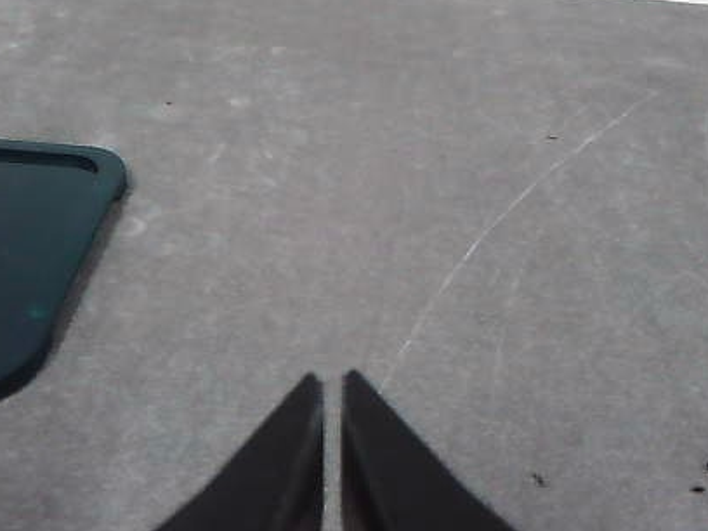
**Question:** Work out whether the spot at pixel 347,98 or the spot at pixel 340,294 is the more distant one.
**Answer:** the spot at pixel 347,98

**Question:** Let me check the distance from the spot at pixel 347,98 to the spot at pixel 304,334.
**Answer:** approximately 21.5 cm

**Question:** For my depth test, please say which of the spot at pixel 82,110 and the spot at pixel 635,483 is the farther object.
**Answer:** the spot at pixel 82,110

**Question:** What is the depth value of the spot at pixel 228,52?
**Answer:** approximately 51.0 cm

**Question:** How far into the scene is the spot at pixel 202,349, counting from the camera?
**Answer:** approximately 29.1 cm

**Question:** What distance is the spot at pixel 304,334 from the camera at?
**Answer:** approximately 30.4 cm

